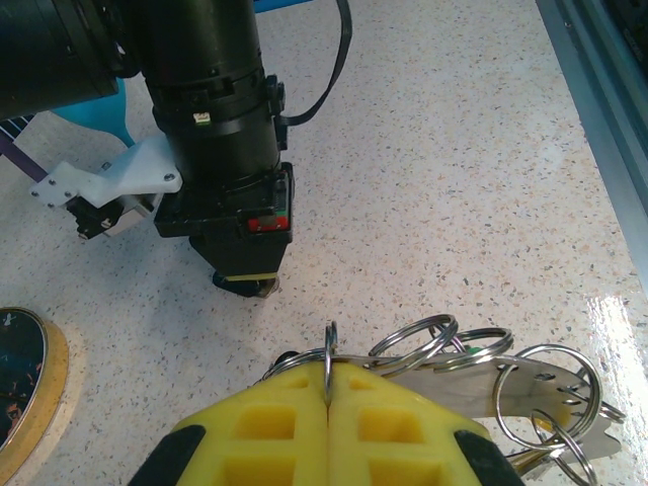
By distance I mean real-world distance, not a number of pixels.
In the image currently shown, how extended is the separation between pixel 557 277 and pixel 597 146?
126mm

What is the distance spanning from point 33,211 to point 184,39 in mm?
407

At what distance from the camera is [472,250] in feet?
0.876

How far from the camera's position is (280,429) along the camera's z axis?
0.074 meters

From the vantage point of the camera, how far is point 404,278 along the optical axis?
0.269 meters

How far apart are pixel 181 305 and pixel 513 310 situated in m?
0.238

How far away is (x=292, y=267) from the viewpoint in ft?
0.988

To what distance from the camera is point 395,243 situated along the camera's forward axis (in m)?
0.288

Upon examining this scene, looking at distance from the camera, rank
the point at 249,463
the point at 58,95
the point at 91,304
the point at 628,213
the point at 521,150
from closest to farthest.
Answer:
the point at 249,463 < the point at 58,95 < the point at 628,213 < the point at 521,150 < the point at 91,304

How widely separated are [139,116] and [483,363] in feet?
1.723

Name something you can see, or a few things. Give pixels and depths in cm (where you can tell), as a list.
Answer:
- thin grey metal keyring (331, 345)
- small silver keys (542, 389): 12.1 cm

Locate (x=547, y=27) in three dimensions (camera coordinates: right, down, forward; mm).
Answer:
(222, -213, 388)

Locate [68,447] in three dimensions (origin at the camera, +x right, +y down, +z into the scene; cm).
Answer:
(-17.3, 13.9, 26.4)

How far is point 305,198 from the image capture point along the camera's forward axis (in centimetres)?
33.9

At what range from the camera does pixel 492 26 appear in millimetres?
411

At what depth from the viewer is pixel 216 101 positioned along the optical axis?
0.553 feet

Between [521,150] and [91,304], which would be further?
[91,304]

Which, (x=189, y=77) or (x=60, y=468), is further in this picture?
(x=60, y=468)
